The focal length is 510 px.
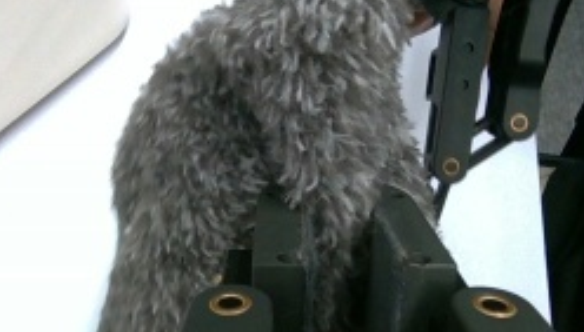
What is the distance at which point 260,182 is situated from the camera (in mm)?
104

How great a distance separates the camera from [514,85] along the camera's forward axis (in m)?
0.146

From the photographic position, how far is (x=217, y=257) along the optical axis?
0.103 metres

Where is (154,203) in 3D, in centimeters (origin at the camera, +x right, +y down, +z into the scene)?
(-3.0, 0.8, 11.2)

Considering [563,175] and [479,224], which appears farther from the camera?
[563,175]

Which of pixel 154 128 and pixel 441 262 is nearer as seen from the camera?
pixel 441 262

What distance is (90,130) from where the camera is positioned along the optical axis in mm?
298

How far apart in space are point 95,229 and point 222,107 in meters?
0.192

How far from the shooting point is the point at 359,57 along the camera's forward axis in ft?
0.291

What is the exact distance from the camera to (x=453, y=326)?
0.230ft

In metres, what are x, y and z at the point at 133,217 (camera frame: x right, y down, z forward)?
(-0.036, 0.012, 0.116)

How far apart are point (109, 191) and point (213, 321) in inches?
9.05

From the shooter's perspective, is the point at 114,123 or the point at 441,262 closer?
the point at 441,262

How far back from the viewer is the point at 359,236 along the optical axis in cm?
9.4

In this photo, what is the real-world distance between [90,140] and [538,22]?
24.1 centimetres

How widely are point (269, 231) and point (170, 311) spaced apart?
30 millimetres

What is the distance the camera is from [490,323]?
0.220ft
